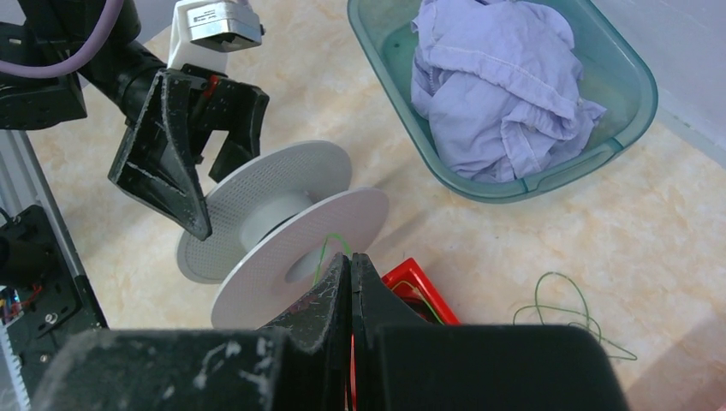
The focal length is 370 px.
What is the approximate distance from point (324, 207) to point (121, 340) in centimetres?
25.3

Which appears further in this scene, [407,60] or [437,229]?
[407,60]

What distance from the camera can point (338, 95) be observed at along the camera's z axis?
1.764ft

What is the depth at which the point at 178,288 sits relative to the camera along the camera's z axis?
0.485m

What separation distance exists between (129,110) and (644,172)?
0.540 m

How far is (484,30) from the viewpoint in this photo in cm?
41.8

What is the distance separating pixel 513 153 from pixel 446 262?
0.146 m

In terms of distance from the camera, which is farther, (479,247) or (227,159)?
(479,247)

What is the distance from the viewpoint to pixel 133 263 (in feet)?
1.670

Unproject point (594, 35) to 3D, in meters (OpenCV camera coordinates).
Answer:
(0.266, -0.199, 0.421)

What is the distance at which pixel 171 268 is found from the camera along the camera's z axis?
495 millimetres

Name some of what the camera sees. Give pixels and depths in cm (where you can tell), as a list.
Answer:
- thin green cable [324, 248]
- spool [292, 231]: 28.0 cm

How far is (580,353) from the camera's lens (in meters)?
0.032

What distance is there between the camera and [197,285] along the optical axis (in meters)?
0.482

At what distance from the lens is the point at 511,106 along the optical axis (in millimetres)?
416

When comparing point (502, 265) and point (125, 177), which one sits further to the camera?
point (502, 265)

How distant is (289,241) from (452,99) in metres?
0.271

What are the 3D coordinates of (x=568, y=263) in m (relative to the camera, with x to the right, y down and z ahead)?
(0.229, 0.062, 0.412)
